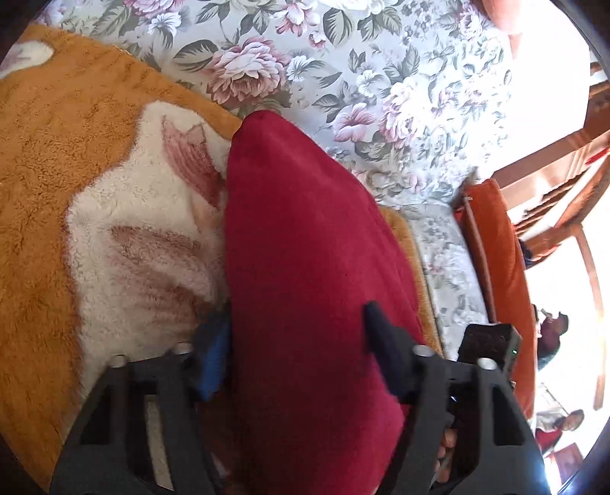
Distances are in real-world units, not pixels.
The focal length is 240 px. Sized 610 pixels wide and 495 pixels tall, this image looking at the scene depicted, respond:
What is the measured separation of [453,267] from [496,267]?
13.2cm

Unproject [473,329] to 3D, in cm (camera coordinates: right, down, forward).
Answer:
(21.5, 10.1, 22.5)

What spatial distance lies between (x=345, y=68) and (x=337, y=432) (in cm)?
33.2

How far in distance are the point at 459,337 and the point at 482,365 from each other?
0.37 m

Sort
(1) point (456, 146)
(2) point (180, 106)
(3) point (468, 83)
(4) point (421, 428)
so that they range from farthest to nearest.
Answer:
(1) point (456, 146) → (3) point (468, 83) → (2) point (180, 106) → (4) point (421, 428)

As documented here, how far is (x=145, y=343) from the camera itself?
0.08 metres

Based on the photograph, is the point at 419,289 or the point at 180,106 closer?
the point at 180,106

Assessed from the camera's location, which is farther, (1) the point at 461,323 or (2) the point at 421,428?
(1) the point at 461,323

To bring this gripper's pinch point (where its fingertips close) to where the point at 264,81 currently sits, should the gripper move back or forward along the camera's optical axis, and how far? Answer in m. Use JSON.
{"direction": "forward", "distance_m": 0.074}

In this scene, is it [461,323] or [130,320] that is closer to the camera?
[130,320]

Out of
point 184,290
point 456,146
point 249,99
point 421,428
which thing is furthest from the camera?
point 456,146

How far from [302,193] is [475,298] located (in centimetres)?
46.7

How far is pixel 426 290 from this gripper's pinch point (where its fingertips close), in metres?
0.32

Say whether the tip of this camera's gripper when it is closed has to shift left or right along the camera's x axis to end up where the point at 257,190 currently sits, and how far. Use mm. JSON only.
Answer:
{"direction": "left", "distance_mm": 24}

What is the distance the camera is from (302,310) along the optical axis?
0.10 metres

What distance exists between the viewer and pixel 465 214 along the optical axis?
1.629ft

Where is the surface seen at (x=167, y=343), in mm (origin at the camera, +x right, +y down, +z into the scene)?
(-59, 41, 85)

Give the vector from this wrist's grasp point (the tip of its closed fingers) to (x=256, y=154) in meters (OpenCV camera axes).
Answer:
(-0.028, -0.093, 0.005)

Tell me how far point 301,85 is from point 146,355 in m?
0.28

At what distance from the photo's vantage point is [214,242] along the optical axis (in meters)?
0.13

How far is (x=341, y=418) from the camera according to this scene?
7.6 cm

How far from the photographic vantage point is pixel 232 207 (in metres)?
0.12

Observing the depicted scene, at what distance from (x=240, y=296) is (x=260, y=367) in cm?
3.4

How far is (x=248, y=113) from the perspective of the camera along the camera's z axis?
0.23m

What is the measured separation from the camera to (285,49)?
182 mm

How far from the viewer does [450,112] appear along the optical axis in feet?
1.07

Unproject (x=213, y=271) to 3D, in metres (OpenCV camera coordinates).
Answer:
(-0.048, 0.012, 0.121)
